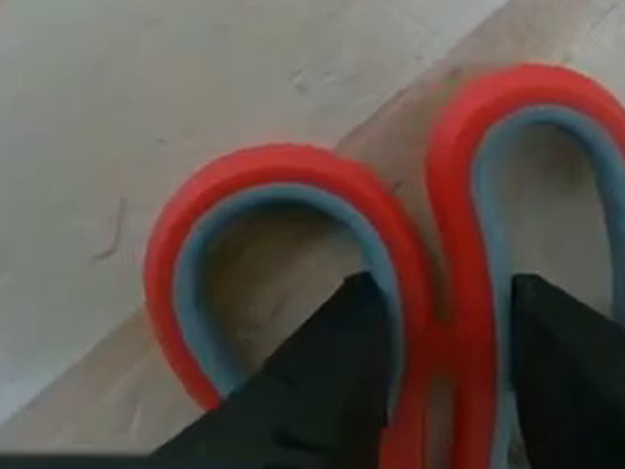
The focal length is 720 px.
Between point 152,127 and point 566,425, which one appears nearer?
point 566,425

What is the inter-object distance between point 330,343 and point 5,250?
5.3 centimetres

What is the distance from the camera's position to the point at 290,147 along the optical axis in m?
0.099

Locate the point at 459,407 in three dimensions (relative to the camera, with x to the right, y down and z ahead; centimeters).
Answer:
(2.2, 2.5, 10.7)

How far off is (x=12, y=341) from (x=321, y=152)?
0.178ft

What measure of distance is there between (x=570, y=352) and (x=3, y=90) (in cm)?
8.1

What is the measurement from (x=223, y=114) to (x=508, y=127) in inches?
1.56

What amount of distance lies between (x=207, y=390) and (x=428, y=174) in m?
0.043

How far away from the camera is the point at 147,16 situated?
0.098 metres

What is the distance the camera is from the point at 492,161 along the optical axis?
3.81 inches

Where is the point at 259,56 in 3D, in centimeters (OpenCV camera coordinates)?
(-0.7, -2.5, 10.0)

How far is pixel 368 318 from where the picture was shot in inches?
3.50

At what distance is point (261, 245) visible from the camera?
0.106 m

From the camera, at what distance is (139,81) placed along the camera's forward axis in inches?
3.95

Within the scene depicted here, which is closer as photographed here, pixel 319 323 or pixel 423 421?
pixel 319 323

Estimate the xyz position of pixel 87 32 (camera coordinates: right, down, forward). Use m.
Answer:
(-0.030, -0.027, 0.098)

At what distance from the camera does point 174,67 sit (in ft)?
0.328

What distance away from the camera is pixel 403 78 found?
10.1 cm

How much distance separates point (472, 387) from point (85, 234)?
6.0cm

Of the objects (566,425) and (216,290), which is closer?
(566,425)

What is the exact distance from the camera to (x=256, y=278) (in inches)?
4.23
